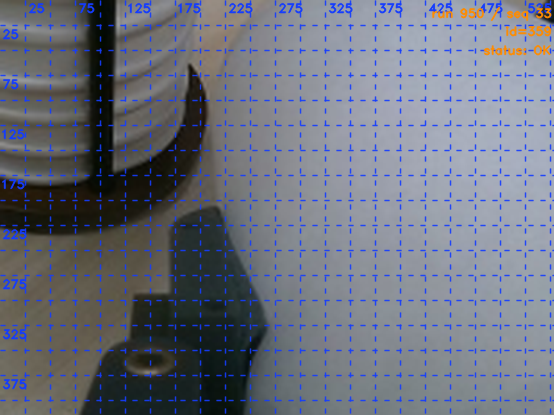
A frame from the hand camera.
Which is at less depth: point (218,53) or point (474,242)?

point (474,242)

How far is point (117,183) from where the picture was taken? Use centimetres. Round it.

20

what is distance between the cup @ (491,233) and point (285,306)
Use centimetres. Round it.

3

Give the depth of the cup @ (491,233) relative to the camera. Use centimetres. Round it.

7

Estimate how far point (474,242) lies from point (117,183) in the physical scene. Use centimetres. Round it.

15

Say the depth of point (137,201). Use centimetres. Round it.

20

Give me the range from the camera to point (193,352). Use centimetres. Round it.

7

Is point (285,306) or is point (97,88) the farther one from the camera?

point (97,88)

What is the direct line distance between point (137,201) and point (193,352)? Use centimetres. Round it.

13

